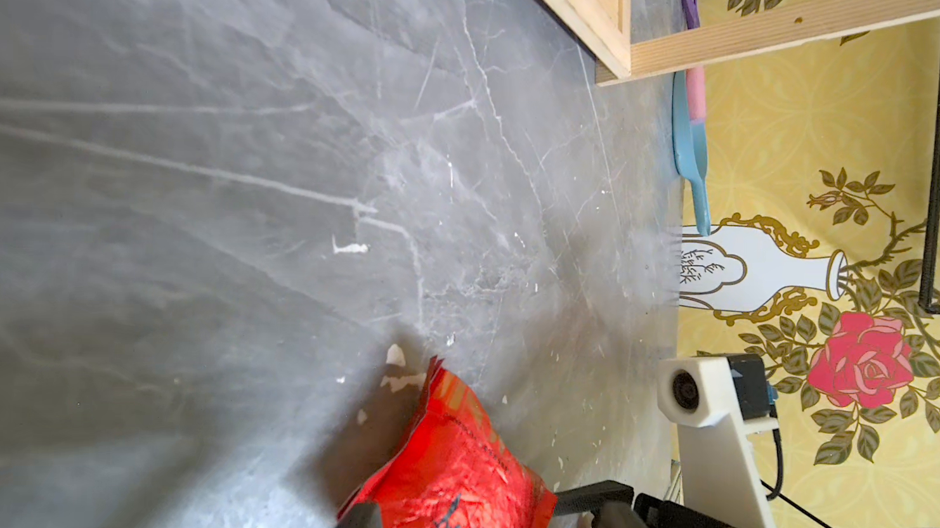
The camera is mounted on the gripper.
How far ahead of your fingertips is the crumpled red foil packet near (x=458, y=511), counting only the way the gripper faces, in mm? That'd be 30 millimeters.
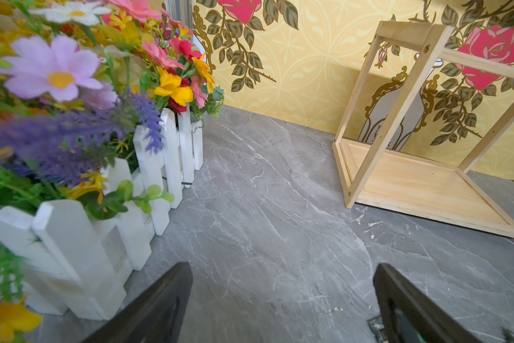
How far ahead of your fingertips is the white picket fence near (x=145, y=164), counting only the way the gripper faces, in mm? That'd be 72 millimeters.
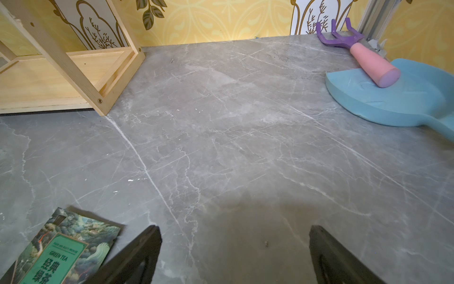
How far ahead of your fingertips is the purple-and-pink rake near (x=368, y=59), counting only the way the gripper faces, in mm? That'd be 224 millimeters.
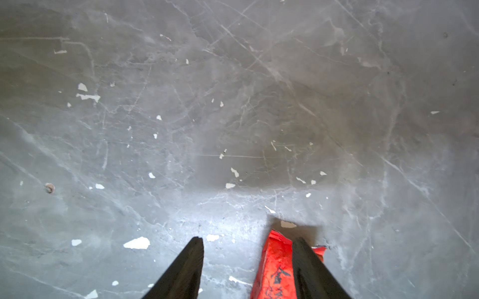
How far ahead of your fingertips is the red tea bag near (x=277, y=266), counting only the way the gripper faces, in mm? That'd be 32 millimeters.
